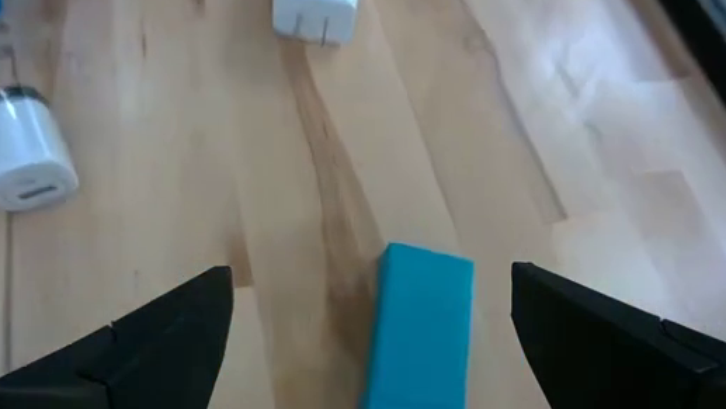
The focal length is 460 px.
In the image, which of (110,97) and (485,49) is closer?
(110,97)

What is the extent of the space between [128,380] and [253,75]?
182 mm

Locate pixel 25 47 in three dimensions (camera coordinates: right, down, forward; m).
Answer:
(-0.155, -0.072, 0.201)

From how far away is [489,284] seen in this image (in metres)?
0.204

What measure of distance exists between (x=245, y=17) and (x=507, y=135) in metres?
0.146

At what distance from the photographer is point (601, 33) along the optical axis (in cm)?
27.8

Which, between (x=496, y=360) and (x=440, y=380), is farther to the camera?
(x=496, y=360)

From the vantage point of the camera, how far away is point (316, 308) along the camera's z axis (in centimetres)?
18.6

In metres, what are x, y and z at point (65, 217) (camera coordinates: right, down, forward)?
(-0.120, 0.005, 0.177)

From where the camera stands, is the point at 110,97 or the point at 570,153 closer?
the point at 110,97

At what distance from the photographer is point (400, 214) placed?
0.208 metres

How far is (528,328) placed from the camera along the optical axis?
10.0cm

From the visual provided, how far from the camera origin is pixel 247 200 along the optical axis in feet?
0.644

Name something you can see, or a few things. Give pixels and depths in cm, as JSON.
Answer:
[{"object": "small white cylinder", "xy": [16, 152], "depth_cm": 15.2}, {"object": "light blue block", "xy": [421, 333], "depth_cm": 17.3}]

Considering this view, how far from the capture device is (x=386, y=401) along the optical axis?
0.161m

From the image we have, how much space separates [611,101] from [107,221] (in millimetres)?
261

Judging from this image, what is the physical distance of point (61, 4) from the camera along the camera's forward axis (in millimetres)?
212

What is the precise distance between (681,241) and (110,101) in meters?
0.281
